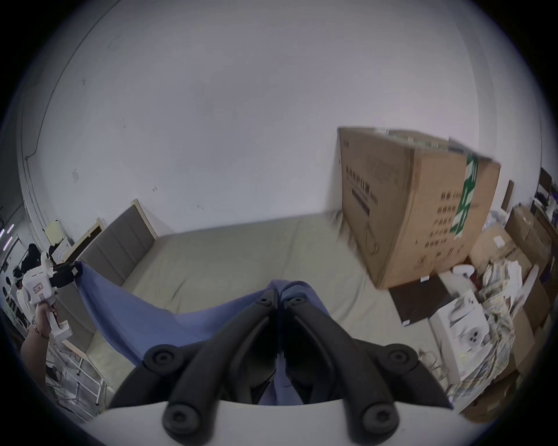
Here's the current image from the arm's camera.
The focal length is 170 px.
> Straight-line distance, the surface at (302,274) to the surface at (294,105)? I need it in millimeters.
About 805 mm, straight-line.
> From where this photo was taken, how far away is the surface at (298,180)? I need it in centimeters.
I'd estimate 92.1 cm.
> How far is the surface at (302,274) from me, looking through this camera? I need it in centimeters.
65.1 cm.
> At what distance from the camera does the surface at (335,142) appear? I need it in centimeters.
Roughly 78.9 cm from the viewpoint.
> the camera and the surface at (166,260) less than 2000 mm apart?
Yes.
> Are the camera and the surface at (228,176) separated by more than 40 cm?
Yes.
